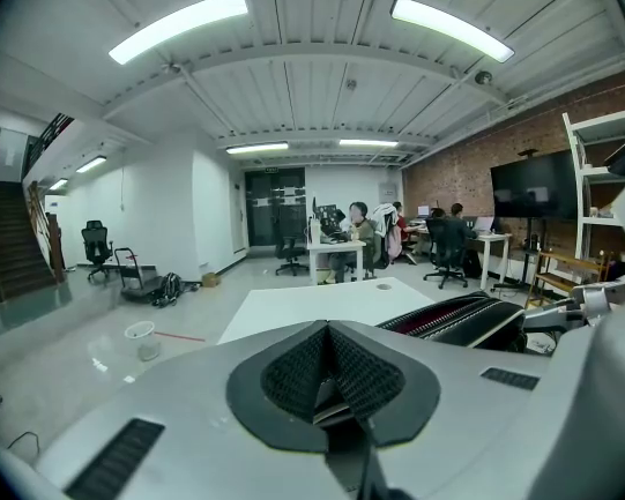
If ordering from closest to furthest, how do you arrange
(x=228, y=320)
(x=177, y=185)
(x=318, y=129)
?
(x=228, y=320), (x=177, y=185), (x=318, y=129)

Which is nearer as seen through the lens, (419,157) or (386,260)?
(386,260)

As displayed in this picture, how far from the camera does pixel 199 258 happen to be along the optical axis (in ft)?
8.698

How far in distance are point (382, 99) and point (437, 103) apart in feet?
2.932

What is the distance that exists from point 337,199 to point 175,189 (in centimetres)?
359.7

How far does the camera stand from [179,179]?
2.384 meters

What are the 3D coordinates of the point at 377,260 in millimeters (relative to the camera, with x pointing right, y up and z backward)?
(781, -133, -2023)

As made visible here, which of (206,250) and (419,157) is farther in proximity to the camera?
(419,157)

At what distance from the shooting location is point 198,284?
102.77 inches

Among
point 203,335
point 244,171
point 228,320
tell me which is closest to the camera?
point 203,335

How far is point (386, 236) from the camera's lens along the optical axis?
6.594 feet

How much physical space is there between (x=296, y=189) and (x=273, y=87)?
2701 mm

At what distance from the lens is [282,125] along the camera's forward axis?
2.744 meters

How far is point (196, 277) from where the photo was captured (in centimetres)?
264.5

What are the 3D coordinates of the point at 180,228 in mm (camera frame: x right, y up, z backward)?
(-2186, 330, -2510)

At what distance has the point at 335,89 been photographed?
1796 millimetres

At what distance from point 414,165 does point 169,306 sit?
5.794 metres

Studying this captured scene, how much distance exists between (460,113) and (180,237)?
5.171 metres

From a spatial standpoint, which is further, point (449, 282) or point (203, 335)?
point (449, 282)

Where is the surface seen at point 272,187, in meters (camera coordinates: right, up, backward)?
(-1.076, 1.628, -4.345)

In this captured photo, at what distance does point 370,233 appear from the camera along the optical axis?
1.986 metres

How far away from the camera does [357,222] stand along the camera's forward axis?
2018 mm

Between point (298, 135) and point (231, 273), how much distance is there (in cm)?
301.2
